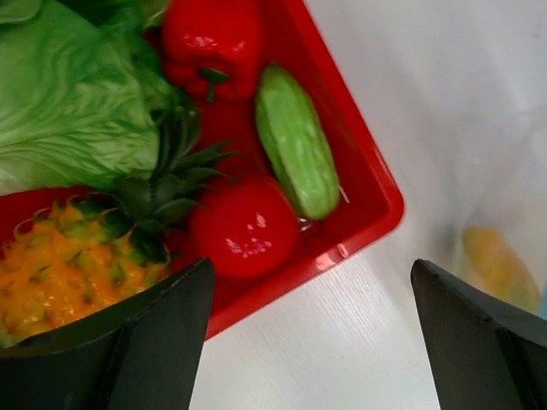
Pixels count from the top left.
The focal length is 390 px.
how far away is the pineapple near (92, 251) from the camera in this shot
0.225 meters

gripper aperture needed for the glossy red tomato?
0.072 meters

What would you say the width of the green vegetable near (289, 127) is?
0.046 meters

